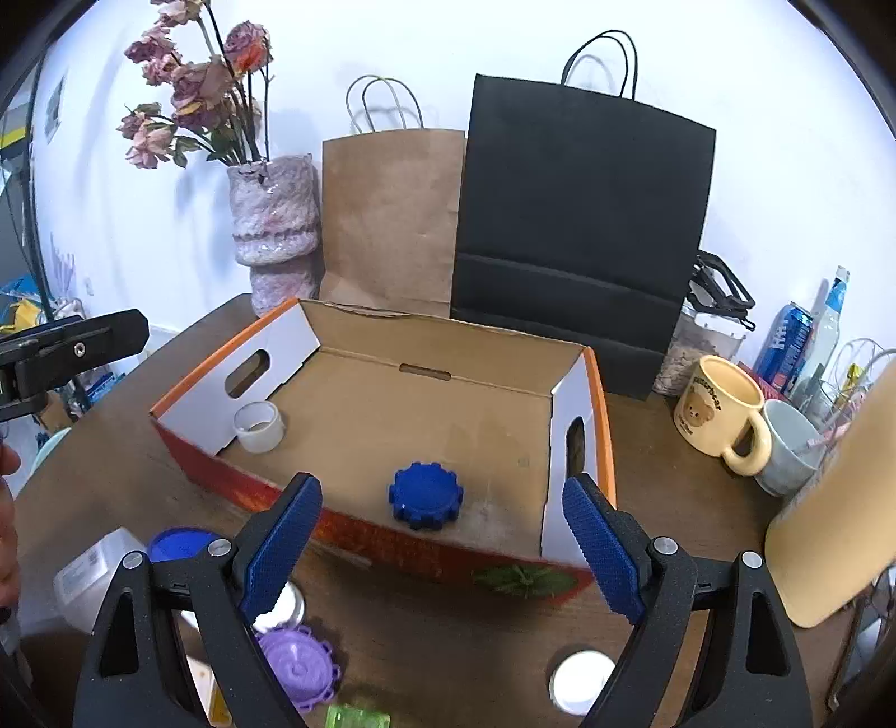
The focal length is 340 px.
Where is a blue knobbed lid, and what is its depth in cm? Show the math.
Position in the image: (424, 494)
Edge pixels: (388, 495), (462, 495)
Size in pixels = 462 - 388 = 74 px
Actual size ≈ 5.2 cm
Depth = focal length · actual size / size in pixels = 340 · 5.2 / 74 = 23.9 cm
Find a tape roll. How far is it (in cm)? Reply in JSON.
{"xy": [256, 418], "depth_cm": 28.1}
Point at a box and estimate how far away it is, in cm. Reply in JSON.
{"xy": [374, 392], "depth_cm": 34.1}
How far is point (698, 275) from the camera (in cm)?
28.6
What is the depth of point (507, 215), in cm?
30.6
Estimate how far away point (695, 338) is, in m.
0.31
